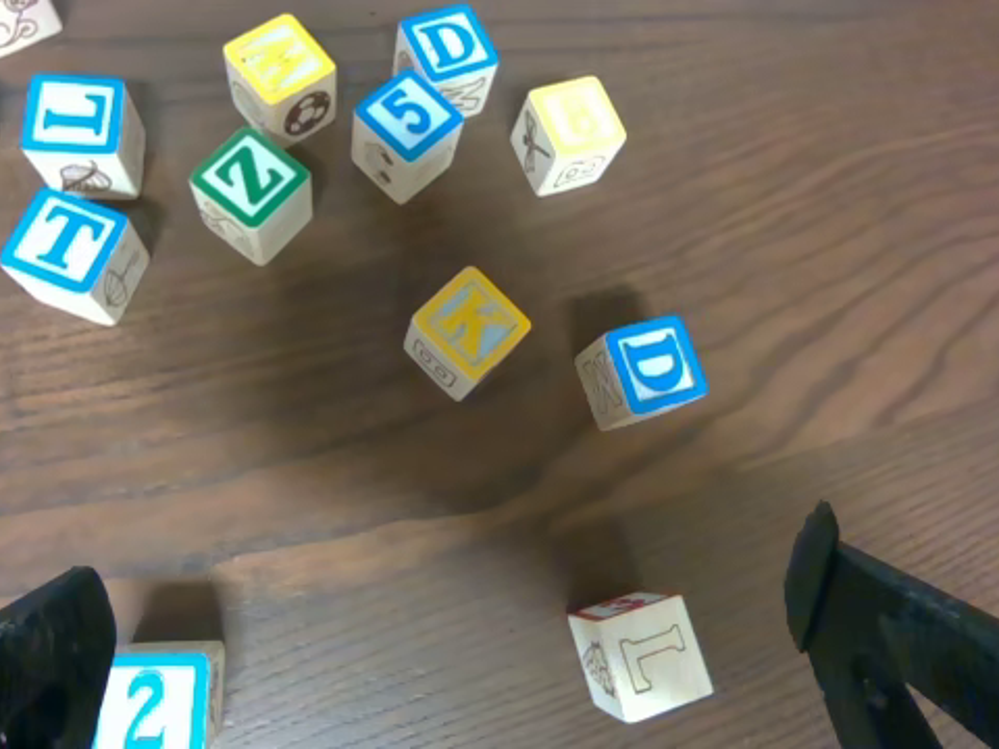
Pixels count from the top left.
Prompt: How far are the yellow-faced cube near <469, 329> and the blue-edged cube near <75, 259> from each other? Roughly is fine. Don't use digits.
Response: Thirteen centimetres.

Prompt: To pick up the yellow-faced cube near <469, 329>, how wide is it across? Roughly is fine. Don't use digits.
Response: Four centimetres.

